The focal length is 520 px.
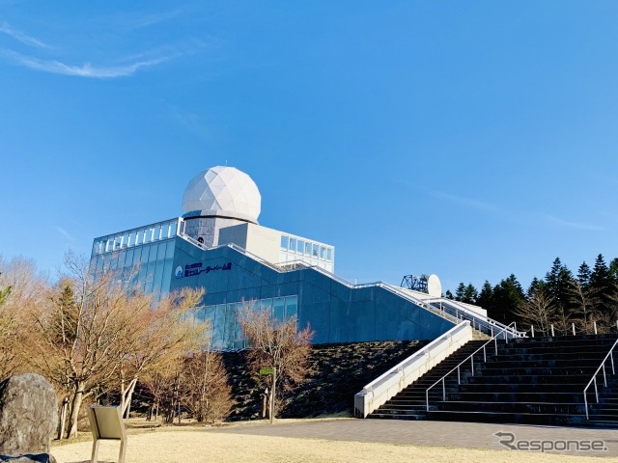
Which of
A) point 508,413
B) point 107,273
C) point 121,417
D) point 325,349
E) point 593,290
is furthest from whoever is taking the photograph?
point 593,290

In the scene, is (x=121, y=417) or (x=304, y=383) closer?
(x=121, y=417)

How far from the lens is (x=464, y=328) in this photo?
2630 centimetres

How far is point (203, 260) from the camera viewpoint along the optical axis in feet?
140

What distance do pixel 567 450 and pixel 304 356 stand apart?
19.0 metres

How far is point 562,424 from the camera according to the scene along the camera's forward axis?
49.5ft

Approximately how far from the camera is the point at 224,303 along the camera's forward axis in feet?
132

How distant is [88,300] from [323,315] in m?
17.7

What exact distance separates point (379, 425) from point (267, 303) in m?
21.6

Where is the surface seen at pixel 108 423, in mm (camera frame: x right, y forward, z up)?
(-3176, 8266, -3053)

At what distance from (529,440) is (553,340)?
40.4 feet

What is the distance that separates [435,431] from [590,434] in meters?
3.70

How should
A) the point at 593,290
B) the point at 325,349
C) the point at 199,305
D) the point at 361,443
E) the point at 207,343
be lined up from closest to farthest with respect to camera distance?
the point at 361,443 → the point at 207,343 → the point at 325,349 → the point at 199,305 → the point at 593,290

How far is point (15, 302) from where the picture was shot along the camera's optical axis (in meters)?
21.5

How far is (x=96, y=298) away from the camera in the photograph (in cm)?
1789

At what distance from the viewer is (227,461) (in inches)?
358

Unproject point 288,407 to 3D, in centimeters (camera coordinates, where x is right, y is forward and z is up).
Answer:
(-101, 2528, -854)

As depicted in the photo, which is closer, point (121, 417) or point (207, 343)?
point (121, 417)

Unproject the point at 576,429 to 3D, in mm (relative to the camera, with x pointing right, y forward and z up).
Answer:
(7081, 13781, -5244)

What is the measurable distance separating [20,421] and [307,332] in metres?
20.4

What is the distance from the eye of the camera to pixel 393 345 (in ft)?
94.7

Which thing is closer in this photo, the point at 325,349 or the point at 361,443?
the point at 361,443

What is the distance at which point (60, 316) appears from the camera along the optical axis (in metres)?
18.0
